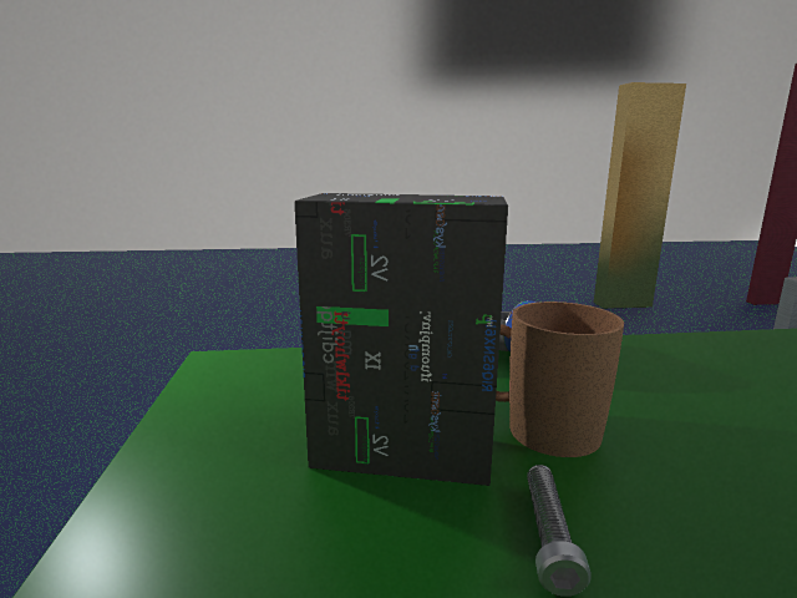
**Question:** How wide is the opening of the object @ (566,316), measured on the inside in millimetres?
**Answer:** ~89 mm.

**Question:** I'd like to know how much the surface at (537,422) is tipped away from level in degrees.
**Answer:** ~86 deg.

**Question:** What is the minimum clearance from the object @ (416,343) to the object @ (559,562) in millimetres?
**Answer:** ~28 mm.

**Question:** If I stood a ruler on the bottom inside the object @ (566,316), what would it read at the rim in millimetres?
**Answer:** ~110 mm.

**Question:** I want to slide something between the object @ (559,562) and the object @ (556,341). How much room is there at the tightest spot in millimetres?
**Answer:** ~52 mm.

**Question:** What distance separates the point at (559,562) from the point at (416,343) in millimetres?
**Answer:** ~171 mm.

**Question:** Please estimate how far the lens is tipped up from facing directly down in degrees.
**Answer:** ~74 deg.

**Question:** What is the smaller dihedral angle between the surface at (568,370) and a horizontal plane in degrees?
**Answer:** ~89 deg.

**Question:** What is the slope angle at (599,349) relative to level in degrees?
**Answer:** ~89 deg.

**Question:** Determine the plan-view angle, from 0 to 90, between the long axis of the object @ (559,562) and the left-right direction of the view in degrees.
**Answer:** ~83 deg.

